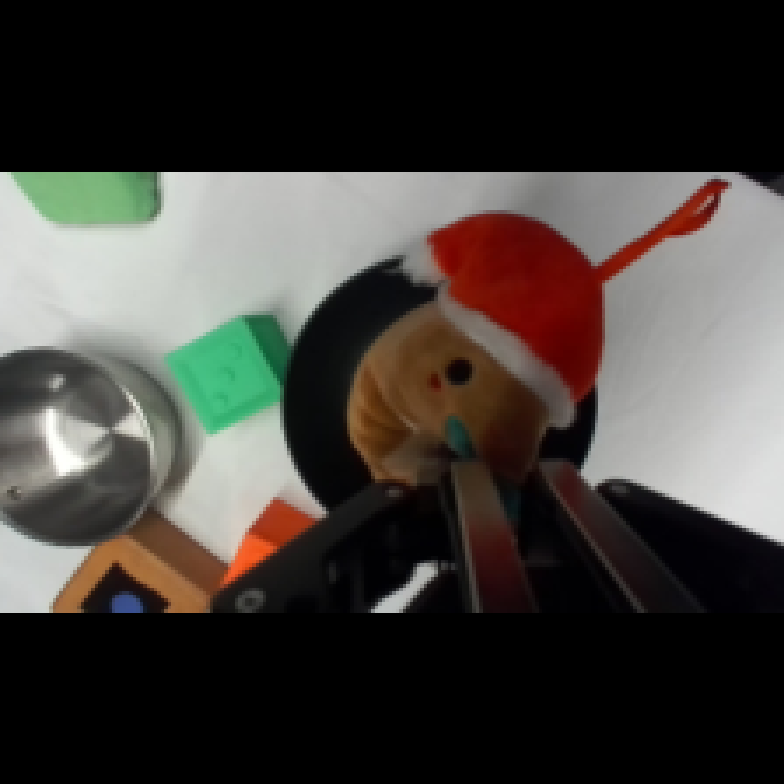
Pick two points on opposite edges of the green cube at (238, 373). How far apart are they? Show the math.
True size ≈ 5.5 cm
Opposite edges: (214, 329), (259, 412)
Apparent size = √((259 − 214)² + (412 − 329)²) = 94 px
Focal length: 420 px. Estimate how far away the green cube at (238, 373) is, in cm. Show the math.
Distance = focal length × true size / apparent size = 420 × 5.5 / 94 = 24.6 cm
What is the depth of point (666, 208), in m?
0.266
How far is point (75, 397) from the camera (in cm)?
31.1
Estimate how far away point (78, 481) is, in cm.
31.7
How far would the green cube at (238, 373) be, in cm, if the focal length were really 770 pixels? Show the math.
Distance = focal length × true size / apparent size = 770 × 5.5 / 94 = 45.1 cm
